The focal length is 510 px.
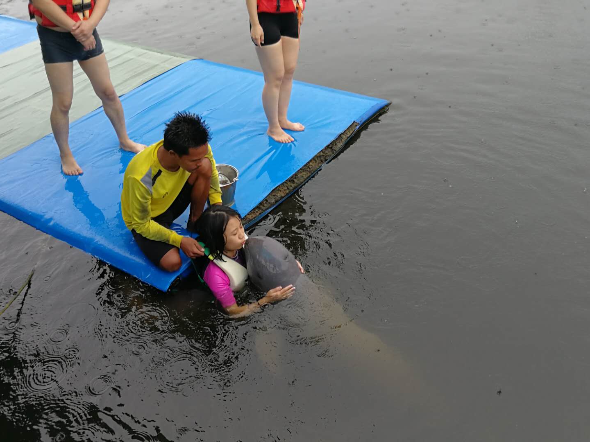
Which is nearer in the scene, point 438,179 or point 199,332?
point 199,332

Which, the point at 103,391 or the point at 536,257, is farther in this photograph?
the point at 536,257

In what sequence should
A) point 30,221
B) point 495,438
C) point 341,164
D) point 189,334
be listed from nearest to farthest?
point 495,438 < point 189,334 < point 30,221 < point 341,164

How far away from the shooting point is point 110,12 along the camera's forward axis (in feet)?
28.1

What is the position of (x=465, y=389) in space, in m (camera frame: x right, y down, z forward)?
(0.98, 0.97, 3.00)

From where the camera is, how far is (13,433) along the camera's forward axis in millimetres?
2733

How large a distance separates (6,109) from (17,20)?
3188 mm

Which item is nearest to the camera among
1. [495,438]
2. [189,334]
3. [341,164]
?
[495,438]

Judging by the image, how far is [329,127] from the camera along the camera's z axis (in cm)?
514

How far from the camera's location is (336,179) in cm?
473

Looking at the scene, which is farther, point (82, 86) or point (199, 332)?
point (82, 86)

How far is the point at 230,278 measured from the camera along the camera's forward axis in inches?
133

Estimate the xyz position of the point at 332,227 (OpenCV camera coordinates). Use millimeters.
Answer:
(302, 51, 4178)

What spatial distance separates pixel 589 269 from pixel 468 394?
1.49 metres

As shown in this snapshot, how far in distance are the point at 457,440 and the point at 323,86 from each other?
4.31 meters

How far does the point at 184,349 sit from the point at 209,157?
4.29ft

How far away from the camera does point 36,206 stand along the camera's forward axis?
405cm

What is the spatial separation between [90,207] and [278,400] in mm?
2242

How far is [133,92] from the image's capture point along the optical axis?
18.5 feet

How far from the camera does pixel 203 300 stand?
3.53 metres

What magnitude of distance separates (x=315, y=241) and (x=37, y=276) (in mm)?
2133

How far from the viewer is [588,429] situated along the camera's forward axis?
2.82 metres

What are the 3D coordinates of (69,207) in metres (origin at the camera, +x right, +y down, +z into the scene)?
(-1.85, -0.11, 4.06)
